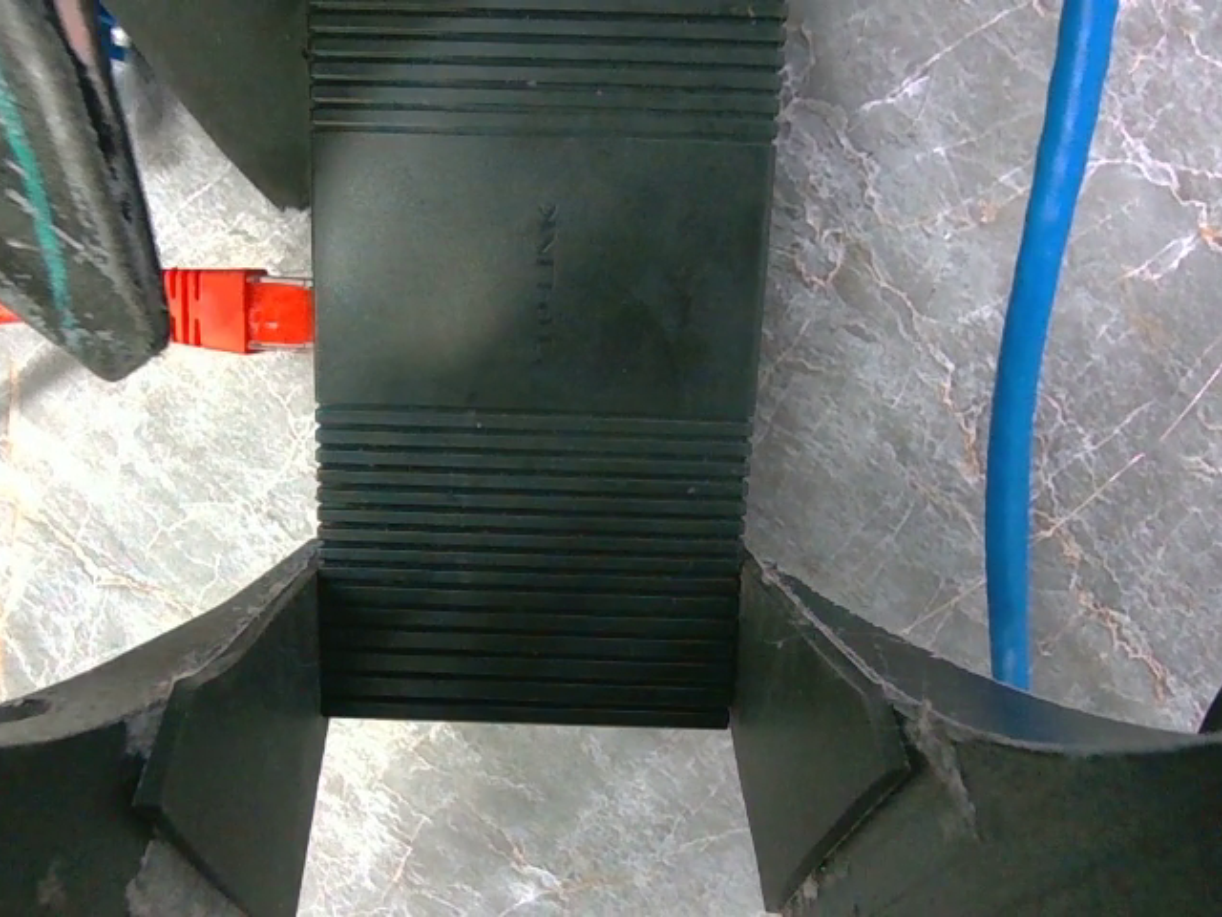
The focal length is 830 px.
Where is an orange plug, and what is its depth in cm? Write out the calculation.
Pixel: (237, 314)
Edges: (239, 270), (239, 352)
Apparent size = 352 − 270 = 82 px
True size ≈ 1.3 cm
Distance from the camera = focal length × true size ÷ apparent size = 830 × 1.3 ÷ 82 = 13.2 cm
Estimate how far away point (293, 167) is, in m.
0.15
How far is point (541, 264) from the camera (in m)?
0.12
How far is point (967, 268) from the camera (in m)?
0.15
